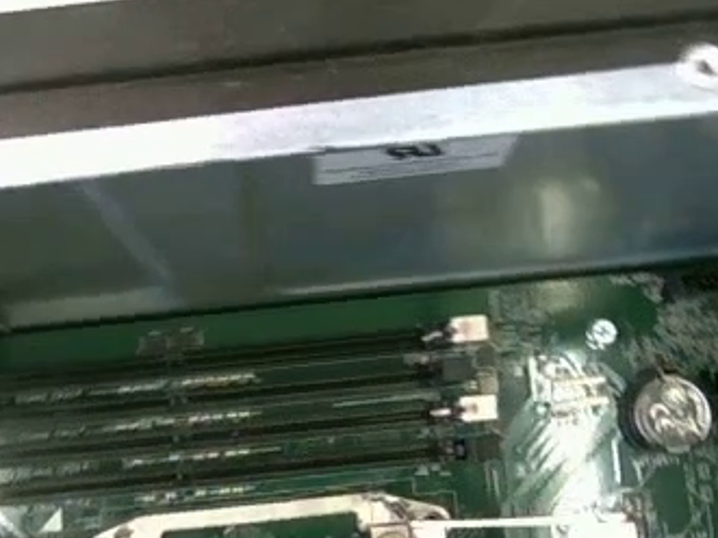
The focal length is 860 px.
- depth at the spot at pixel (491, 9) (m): 0.094
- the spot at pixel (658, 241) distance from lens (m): 0.224
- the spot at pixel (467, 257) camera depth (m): 0.217
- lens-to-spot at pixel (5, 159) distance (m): 0.088
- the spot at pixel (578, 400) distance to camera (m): 0.239
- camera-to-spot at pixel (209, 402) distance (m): 0.229
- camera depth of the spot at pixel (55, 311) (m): 0.226
